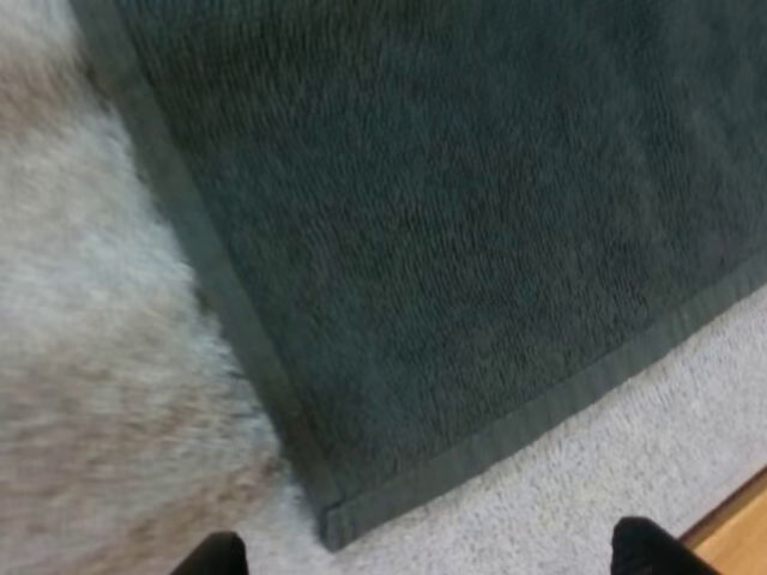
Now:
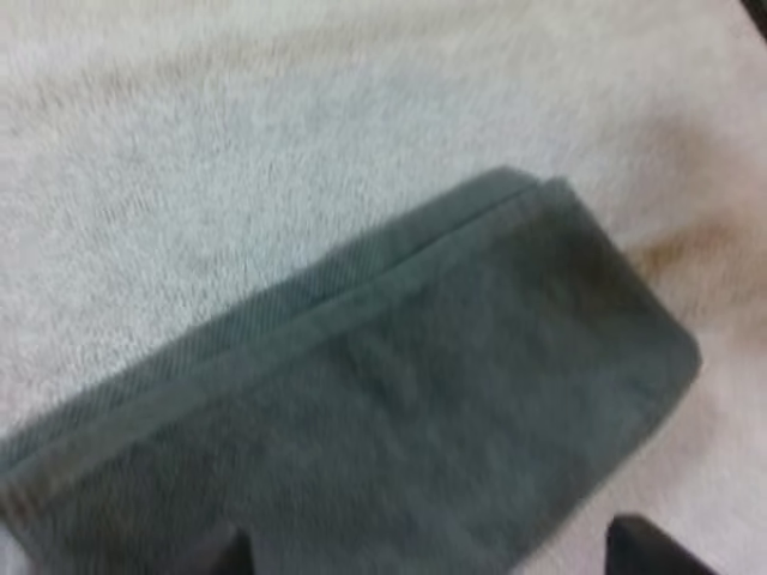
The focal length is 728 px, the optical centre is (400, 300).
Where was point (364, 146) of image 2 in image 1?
out of view
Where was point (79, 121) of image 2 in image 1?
out of view
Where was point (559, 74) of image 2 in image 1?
out of view
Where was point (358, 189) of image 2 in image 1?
out of view
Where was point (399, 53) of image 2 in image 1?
out of view
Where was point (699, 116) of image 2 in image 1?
out of view
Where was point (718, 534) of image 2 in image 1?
out of view
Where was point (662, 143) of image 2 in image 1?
out of view
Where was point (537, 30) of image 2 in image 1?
out of view
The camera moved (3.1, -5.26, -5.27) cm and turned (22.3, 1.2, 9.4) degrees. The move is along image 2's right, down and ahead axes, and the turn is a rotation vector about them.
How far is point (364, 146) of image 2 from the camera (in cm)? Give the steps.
In image 1: out of view, so can't triangulate
Depth by eye ≈ 29.3 cm
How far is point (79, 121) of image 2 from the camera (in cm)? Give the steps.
In image 1: out of view, so can't triangulate
Depth by eye ≈ 23.7 cm
